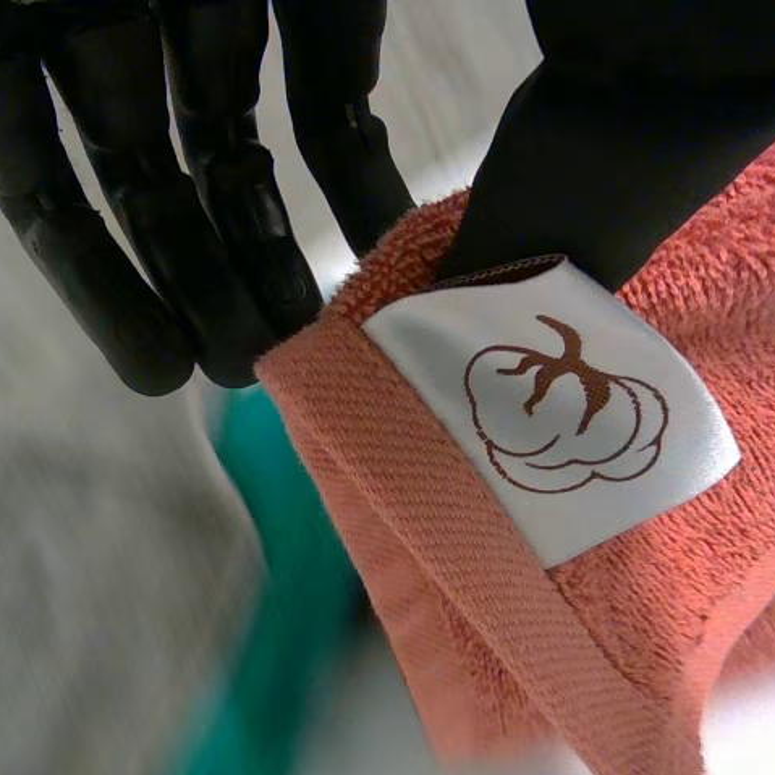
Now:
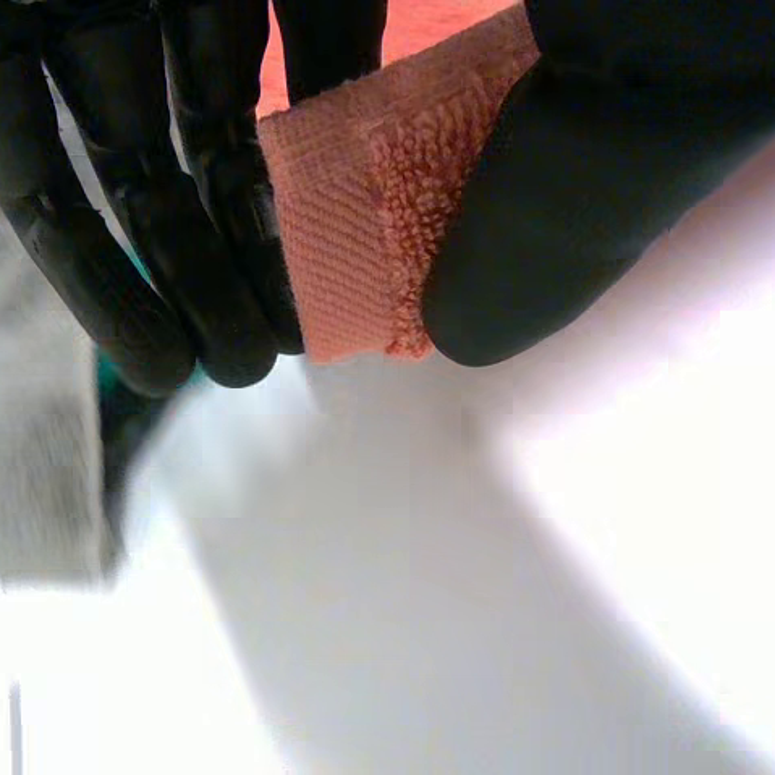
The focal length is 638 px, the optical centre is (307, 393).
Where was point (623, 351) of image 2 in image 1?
out of view
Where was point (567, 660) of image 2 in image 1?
out of view
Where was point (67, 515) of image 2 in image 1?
out of view
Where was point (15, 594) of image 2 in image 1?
out of view
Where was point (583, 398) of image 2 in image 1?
out of view
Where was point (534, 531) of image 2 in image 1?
out of view
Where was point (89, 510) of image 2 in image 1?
out of view
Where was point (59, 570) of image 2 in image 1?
out of view
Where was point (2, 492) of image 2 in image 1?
out of view
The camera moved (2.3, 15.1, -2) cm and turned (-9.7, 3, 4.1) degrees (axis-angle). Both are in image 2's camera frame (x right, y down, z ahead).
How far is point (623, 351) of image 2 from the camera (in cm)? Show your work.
Match in image 1: out of view, so can't triangulate
Depth ≈ 18.3 cm
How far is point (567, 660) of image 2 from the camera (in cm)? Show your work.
Match in image 1: out of view, so can't triangulate
Depth ≈ 15.1 cm
